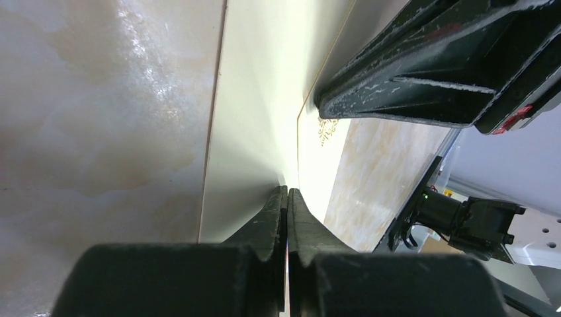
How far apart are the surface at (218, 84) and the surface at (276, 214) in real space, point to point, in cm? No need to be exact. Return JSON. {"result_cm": 5}
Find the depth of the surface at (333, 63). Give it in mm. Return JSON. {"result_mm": 147}
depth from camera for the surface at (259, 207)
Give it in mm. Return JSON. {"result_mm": 144}
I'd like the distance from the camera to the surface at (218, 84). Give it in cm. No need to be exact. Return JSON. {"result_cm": 10}
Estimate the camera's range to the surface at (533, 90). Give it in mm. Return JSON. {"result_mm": 119}
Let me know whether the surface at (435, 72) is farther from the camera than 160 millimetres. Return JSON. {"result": false}
